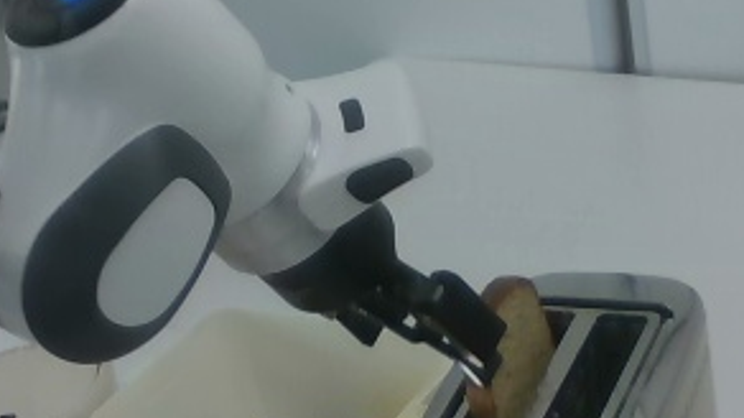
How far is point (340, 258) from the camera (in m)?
0.78
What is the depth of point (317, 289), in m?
0.79
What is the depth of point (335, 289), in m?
0.80
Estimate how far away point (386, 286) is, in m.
0.81
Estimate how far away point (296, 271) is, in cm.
78.0
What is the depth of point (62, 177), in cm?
65.0
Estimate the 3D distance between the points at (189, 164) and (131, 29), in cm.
6.4
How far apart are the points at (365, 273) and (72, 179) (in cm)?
19.7
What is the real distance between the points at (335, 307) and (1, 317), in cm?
19.7
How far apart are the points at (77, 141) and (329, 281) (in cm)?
18.5
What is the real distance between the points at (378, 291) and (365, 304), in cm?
2.1
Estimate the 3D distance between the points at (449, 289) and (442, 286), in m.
0.004
